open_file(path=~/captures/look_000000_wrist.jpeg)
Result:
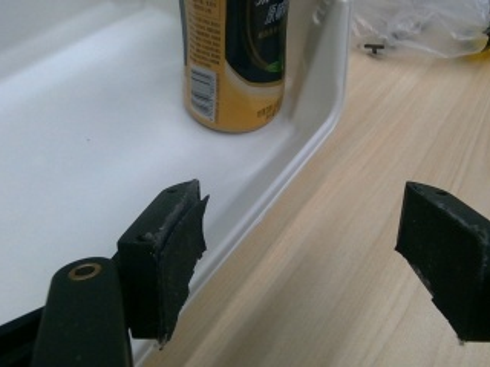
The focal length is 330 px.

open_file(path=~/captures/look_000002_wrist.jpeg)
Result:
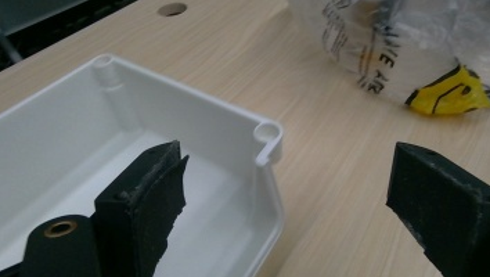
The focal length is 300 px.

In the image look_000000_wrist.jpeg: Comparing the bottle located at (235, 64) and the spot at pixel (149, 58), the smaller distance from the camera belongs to the bottle located at (235, 64).
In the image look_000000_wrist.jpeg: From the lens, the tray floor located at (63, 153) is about 18.7 cm away.
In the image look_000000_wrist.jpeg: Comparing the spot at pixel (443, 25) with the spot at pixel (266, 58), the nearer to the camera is the spot at pixel (266, 58).
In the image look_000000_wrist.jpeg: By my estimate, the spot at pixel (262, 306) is 14.6 cm from the camera.
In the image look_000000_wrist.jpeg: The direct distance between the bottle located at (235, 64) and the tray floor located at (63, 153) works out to 10.6 cm.
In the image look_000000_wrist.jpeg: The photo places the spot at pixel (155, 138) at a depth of 19.5 cm.
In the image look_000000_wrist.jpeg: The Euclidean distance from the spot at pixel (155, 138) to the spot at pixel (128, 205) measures 4.4 cm.
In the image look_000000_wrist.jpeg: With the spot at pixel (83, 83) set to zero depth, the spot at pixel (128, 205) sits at -4.2 cm.
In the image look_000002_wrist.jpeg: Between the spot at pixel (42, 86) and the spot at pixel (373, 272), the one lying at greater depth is the spot at pixel (42, 86).
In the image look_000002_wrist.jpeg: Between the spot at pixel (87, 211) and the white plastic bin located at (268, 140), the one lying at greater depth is the spot at pixel (87, 211).
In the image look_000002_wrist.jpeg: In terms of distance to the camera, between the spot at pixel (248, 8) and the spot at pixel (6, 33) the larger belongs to the spot at pixel (6, 33).
